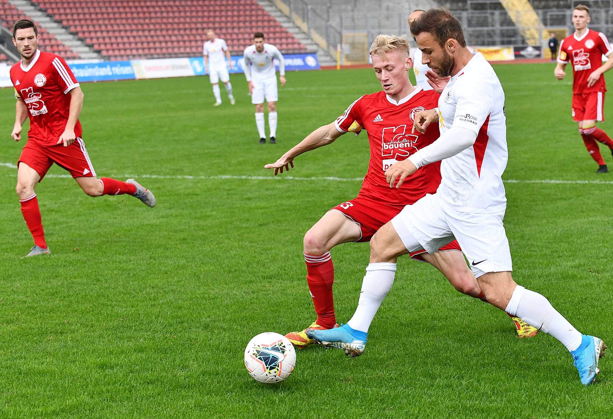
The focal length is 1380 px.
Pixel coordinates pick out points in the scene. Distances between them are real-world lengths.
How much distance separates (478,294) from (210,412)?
2.57 metres

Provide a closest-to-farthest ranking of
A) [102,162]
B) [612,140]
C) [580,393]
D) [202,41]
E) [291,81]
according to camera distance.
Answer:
[580,393], [612,140], [102,162], [291,81], [202,41]

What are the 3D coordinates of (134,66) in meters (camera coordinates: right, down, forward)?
(-8.45, -6.99, 67.97)

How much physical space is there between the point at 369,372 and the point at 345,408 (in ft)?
3.08

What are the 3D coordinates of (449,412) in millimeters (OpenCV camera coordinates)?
(713, 1016, 6901)

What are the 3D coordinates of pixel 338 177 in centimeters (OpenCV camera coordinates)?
(48, -48, 2067)

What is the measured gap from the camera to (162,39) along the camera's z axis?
246 ft

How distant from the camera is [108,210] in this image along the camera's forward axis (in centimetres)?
1763

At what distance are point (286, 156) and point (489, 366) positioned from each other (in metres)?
2.12

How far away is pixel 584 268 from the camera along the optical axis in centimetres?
1163

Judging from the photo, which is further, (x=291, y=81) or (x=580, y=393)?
(x=291, y=81)

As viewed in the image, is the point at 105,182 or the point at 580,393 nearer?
the point at 580,393

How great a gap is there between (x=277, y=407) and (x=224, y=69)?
37.9m

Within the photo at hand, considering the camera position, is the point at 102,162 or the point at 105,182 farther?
the point at 102,162

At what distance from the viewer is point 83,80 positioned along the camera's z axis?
212 feet

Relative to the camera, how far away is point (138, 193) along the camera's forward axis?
1565 centimetres

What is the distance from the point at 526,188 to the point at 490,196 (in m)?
11.1

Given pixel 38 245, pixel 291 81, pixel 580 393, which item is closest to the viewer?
pixel 580 393

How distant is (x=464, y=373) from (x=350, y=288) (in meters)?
3.38

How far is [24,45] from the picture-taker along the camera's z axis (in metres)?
13.3

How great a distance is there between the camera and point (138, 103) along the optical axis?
145 ft

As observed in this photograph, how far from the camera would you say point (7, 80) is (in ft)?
196

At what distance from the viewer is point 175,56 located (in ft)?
237
